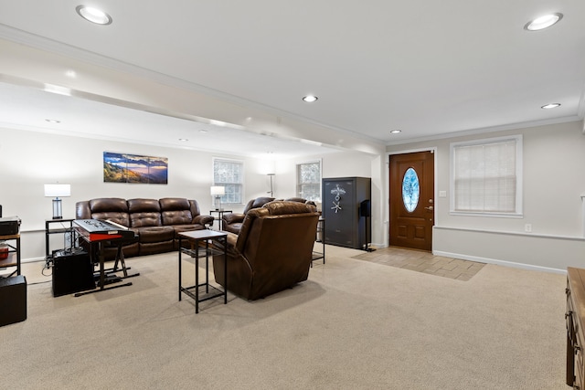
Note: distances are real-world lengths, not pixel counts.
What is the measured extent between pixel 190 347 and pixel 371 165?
207 inches

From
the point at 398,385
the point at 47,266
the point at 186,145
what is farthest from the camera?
the point at 186,145

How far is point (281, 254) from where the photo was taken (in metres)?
3.07

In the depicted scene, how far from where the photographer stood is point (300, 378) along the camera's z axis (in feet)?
5.85

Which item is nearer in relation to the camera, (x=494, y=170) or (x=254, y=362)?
(x=254, y=362)

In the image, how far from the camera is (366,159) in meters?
6.46

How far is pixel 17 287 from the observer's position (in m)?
2.48

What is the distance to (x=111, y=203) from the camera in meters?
5.40

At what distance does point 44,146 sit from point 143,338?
15.3 ft

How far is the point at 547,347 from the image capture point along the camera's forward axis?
2139 millimetres

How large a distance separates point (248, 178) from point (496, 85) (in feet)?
20.6

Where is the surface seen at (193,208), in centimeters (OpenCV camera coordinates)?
(-232, 32, 645)

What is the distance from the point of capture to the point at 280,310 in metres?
2.78

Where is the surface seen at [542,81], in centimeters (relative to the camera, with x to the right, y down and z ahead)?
(253, -115, 279)

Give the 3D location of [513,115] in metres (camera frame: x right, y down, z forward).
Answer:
(3.21, -1.16, 4.02)

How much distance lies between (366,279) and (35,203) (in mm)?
5763

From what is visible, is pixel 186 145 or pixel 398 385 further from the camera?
pixel 186 145

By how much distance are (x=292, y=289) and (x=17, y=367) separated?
2397mm

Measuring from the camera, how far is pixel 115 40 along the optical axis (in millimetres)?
2076

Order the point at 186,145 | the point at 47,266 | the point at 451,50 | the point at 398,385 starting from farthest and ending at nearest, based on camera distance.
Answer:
1. the point at 186,145
2. the point at 47,266
3. the point at 451,50
4. the point at 398,385

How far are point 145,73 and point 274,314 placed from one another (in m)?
2.61

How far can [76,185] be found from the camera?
17.4ft
